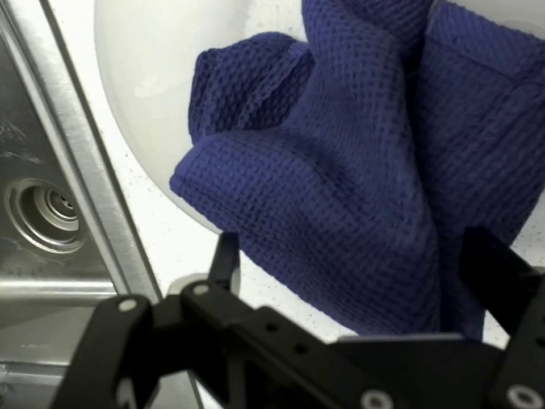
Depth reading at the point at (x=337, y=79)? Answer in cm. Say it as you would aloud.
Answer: seventeen centimetres
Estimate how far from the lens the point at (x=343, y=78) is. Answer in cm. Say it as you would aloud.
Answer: seventeen centimetres
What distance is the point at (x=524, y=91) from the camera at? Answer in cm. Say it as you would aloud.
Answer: fifteen centimetres
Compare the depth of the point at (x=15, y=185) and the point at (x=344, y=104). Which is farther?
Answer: the point at (x=15, y=185)
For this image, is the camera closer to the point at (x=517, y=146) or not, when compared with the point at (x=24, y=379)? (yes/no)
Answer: yes
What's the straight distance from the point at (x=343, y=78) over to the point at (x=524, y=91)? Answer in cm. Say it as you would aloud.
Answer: seven centimetres
